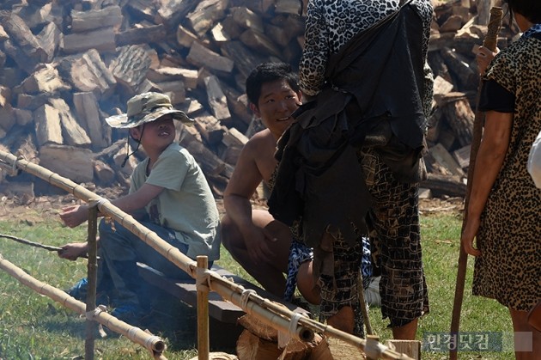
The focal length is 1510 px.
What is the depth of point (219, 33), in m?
18.361
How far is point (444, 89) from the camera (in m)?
18.141
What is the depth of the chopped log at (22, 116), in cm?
1679.4
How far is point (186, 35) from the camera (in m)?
18.375
